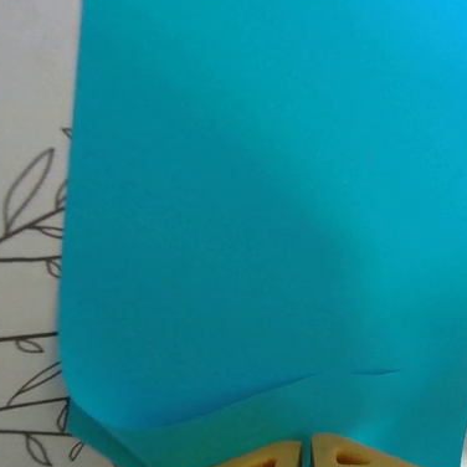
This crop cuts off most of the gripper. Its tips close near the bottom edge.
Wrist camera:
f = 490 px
Input: How far to the side of the end effector does the sheet @ x=324, y=229 lie?
Output: Right 0.1 inches
Input: Point the gripper at the sheet @ x=324, y=229: going by the camera picture, up or down?
Output: Up
